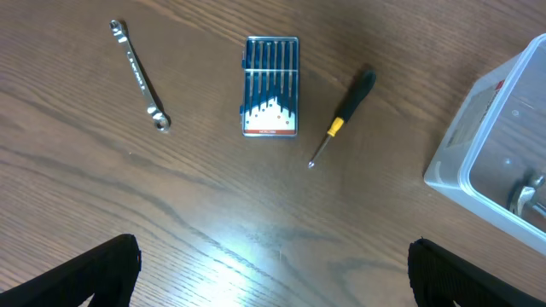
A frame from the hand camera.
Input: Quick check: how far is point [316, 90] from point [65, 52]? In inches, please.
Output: 13.8 inches
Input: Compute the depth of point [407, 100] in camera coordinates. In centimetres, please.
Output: 36.7 centimetres
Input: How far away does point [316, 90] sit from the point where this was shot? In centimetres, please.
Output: 36.9 centimetres
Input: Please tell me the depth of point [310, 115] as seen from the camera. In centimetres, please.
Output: 36.6 centimetres
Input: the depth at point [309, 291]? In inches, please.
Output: 13.6 inches
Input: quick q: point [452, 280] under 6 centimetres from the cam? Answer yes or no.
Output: No
